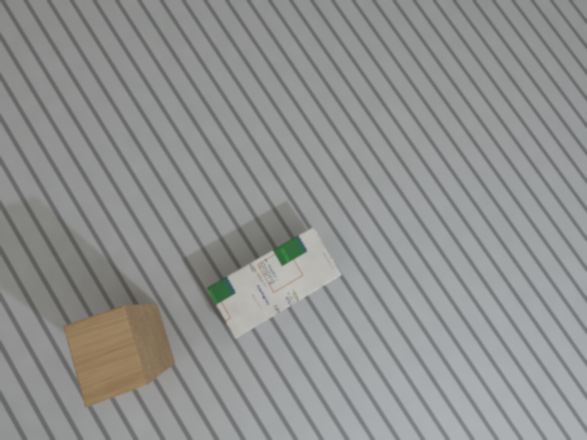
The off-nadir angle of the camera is 11 deg.
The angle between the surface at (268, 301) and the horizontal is 0 deg.
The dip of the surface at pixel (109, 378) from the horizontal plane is 0 deg.
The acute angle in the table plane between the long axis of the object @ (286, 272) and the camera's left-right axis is 30 deg.
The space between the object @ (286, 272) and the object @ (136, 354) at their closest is 4cm.
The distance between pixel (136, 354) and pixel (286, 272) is 13cm.
